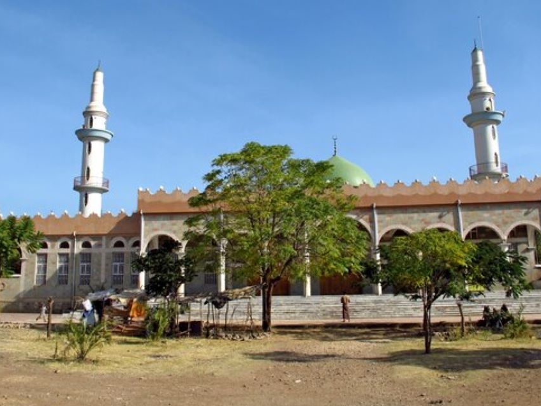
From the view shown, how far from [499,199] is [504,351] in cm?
1931

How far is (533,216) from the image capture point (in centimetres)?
3126

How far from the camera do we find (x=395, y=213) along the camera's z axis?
3227cm

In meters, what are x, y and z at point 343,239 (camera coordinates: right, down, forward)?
(2.68, 1.32, 20.71)

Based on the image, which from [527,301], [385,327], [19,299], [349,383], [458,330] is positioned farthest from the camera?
[19,299]

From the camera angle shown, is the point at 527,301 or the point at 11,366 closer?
the point at 11,366

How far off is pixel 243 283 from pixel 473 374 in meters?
22.9

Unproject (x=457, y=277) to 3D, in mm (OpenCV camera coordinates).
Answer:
(5026, 2001, 15177)

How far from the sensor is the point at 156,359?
46.0ft

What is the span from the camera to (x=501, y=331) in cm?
1781

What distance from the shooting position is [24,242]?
32227 millimetres

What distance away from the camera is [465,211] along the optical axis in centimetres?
3176

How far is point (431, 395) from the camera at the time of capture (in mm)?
9504

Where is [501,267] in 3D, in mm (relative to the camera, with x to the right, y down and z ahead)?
(7553, 2094, 18380)

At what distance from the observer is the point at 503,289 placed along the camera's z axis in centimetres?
2987

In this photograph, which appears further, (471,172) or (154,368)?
(471,172)

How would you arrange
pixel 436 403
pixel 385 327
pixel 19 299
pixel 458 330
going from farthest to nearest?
pixel 19 299 → pixel 385 327 → pixel 458 330 → pixel 436 403

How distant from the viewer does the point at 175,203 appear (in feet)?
108

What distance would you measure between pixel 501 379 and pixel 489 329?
8449 millimetres

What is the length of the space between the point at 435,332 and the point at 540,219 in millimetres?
15447

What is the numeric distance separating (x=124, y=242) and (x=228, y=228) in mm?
15233

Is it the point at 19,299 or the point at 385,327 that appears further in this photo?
the point at 19,299

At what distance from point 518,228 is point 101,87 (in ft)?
98.8
